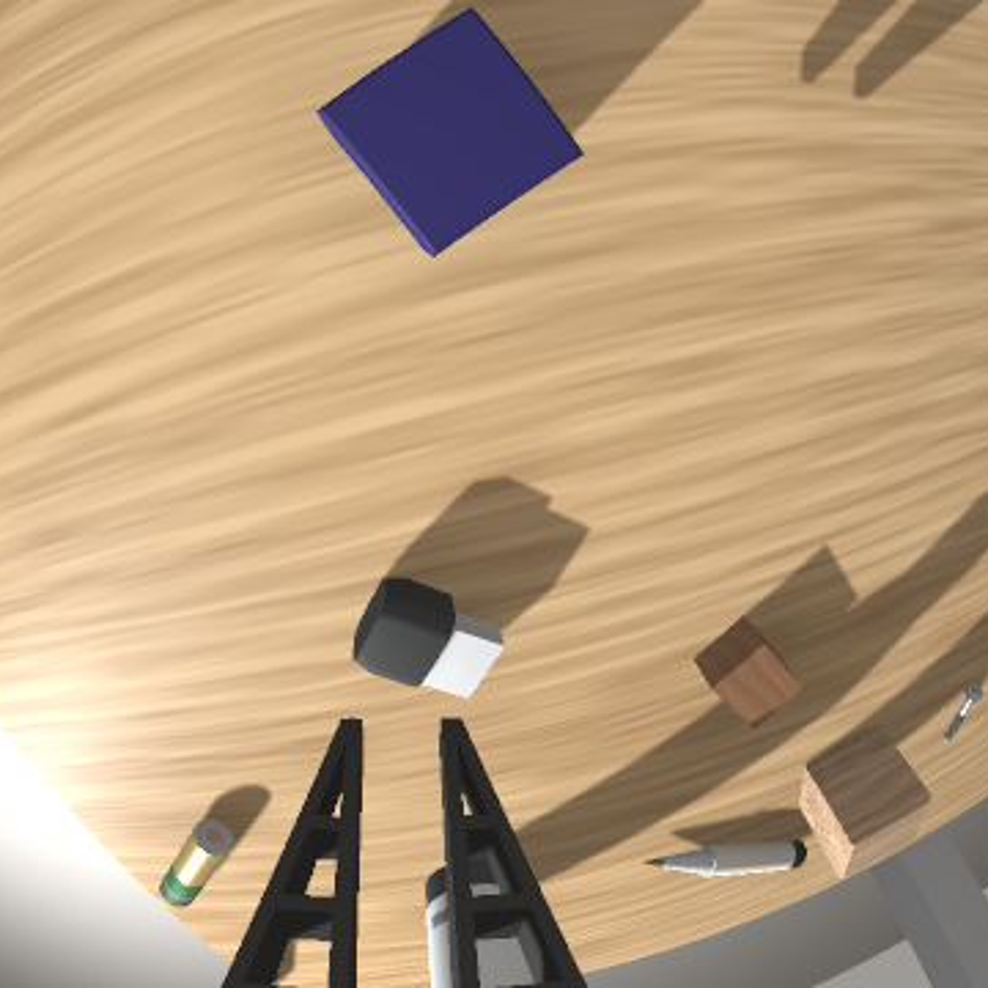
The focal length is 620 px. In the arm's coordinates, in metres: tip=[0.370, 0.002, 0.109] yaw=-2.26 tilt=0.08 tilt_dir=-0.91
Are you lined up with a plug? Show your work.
Plug: pixel (424, 640)
Where the gripper would land: (395, 534)
Gap right in the image ≈ 0.007 m
Gap up in the image ≈ -0.023 m
Image right, in the arm's axes = (cos(yaw), sin(yaw)) = (cos(-2.26), sin(-2.26)) = (-0.636, -0.772)
Image up, in the arm's axes = (-sin(yaw), cos(yaw)) = (0.772, -0.636)
Move = gap right × image right + gap up × image up = 0.007 × (-0.636, -0.772) + (-0.023) × (0.772, -0.636) = (-0.022, 0.009) m
Goal = tip + move = (0.370, 0.002) + (-0.022, 0.009) = (0.348, 0.011) m
Length of the move = √((-0.022)² + 0.009²) = 0.024 m
Lined up (within 0.02 m)? 0.024 ≥ 0.02, so no
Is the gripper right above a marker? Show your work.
Marker: pixel (736, 857)
Where the gripper would land: (395, 534)
Gap right in the image ≈ 0.173 m
Gap up in the image ≈ -0.189 m
Image right, in the arm's axes = (cos(yaw), sin(yaw)) = (cos(-2.26), sin(-2.26)) = (-0.636, -0.772)
Image up, in the arm's axes = (-sin(yaw), cos(yaw)) = (0.772, -0.636)
Move = gap right × image right + gap up × image up = 0.173 × (-0.636, -0.772) + (-0.189) × (0.772, -0.636) = (-0.256, -0.013) m
Goal = tip + move = (0.370, 0.002) + (-0.256, -0.013) = (0.114, -0.011) m
Length of the move = √((-0.256)² + (-0.013)²) = 0.256 m
Lined up (within 0.02 m)? 0.256 ≥ 0.02, so no
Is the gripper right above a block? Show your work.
Block: pixel (451, 130)
Where the gripper would land: (395, 534)
Gap right in the image ≈ 0.010 m
Gap up in the image ≈ 0.104 m
Image right, in the arm's axes = (cos(yaw), sin(yaw)) = (cos(-2.26), sin(-2.26)) = (-0.636, -0.772)
Image up, in the arm's axes = (-sin(yaw), cos(yaw)) = (0.772, -0.636)
Move = gap right × image right + gap up × image up = 0.010 × (-0.636, -0.772) + 0.104 × (0.772, -0.636) = (0.074, -0.074) m
Goal = tip + move = (0.370, 0.002) + (0.074, -0.074) = (0.444, -0.072) m
Length of the move = √(0.074² + (-0.074)²) = 0.105 m
Lined up (within 0.02 m)? 0.105 ≥ 0.02, so no
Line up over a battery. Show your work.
Battery: pixel (196, 863)
Where the gripper would land: (395, 534)
Gap right in the image ≈ -0.087 m
Gap up in the image ≈ -0.151 m
Image right, in the arm's axes = (cos(yaw), sin(yaw)) = (cos(-2.26), sin(-2.26)) = (-0.636, -0.772)
Image up, in the arm's axes = (-sin(yaw), cos(yaw)) = (0.772, -0.636)
Move = gap right × image right + gap up × image up = -0.087 × (-0.636, -0.772) + (-0.151) × (0.772, -0.636) = (-0.061, 0.163) m
Goal = tip + move = (0.370, 0.002) + (-0.061, 0.163) = (0.309, 0.165) m
Length of the move = √((-0.061)² + 0.163²) = 0.174 m
Lined up to begin with (within 0.02 m)? 0.174 ≥ 0.02, so no
